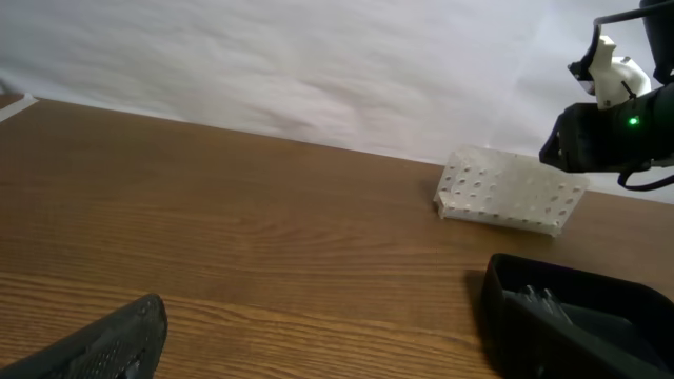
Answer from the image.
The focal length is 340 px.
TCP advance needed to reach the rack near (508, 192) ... 35.9 cm.
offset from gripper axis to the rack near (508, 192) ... Right: 22.1 cm; down: 13.6 cm.
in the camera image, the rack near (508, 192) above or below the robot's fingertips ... Above.
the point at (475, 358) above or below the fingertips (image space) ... Below.
